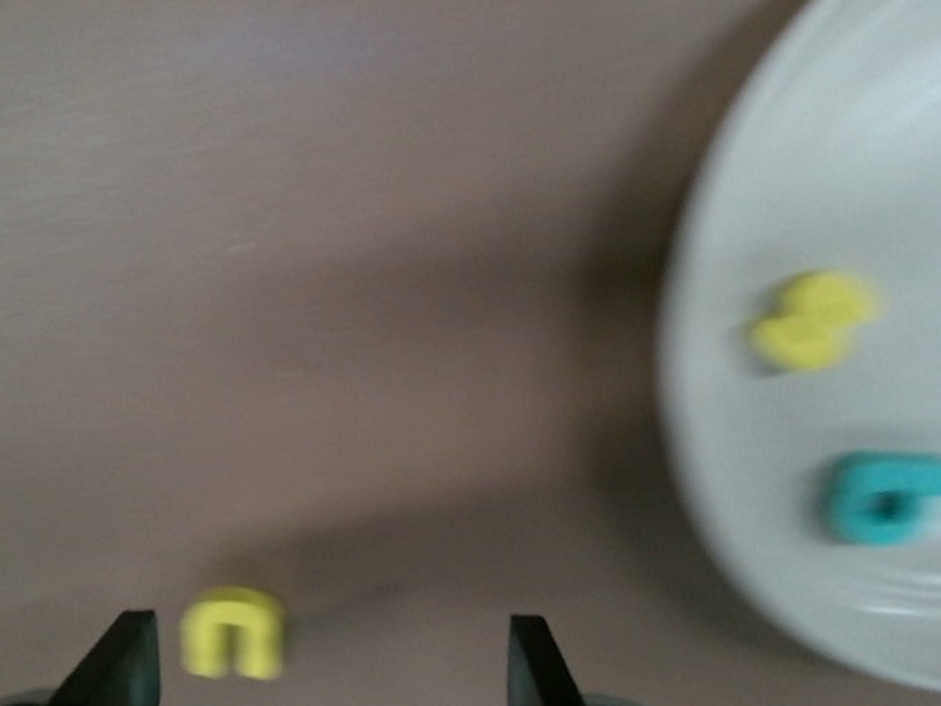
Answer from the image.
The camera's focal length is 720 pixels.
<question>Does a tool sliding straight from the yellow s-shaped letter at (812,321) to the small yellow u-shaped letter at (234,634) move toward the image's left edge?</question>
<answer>yes</answer>
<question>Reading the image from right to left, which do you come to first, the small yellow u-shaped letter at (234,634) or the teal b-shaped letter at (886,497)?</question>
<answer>the teal b-shaped letter</answer>
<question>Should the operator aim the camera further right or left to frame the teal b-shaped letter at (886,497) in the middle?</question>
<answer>right</answer>
